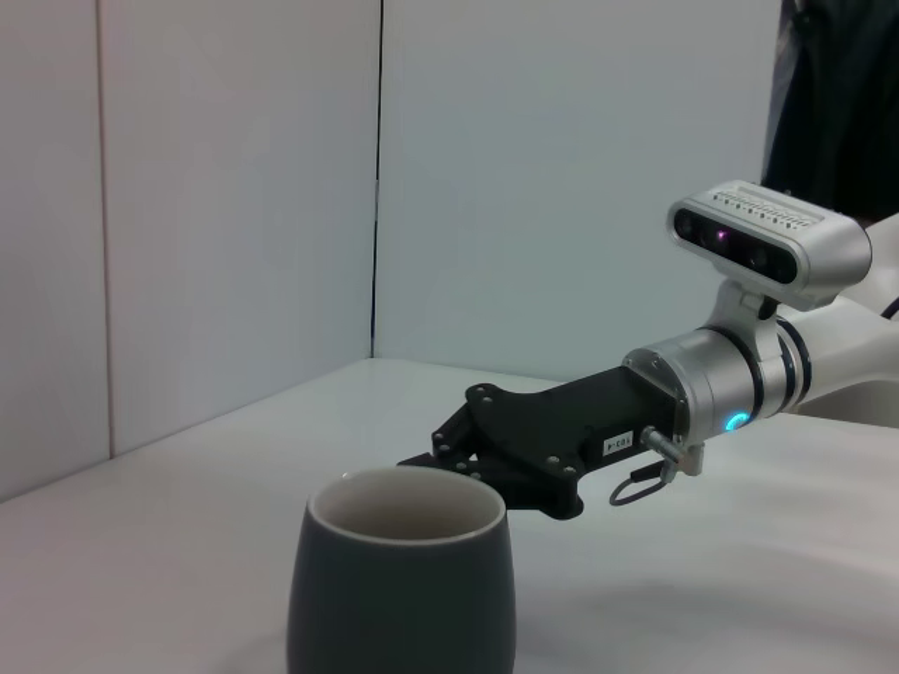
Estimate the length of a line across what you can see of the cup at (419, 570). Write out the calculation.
Physical size ≈ 7.9 cm
Endpoints: (294, 570), (512, 570)
Size in pixels = 512 − 294 = 218 px
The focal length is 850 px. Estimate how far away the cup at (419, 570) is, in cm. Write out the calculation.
Distance = focal length × physical size / size in pixels = 850 × 7.9 / 218 = 30.8 cm
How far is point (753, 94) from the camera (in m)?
0.80
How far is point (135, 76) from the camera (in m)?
0.59
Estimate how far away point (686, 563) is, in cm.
50.0
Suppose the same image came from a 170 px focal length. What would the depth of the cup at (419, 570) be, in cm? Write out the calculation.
Distance = focal length × physical size / size in pixels = 170 × 7.9 / 218 = 6.2 cm
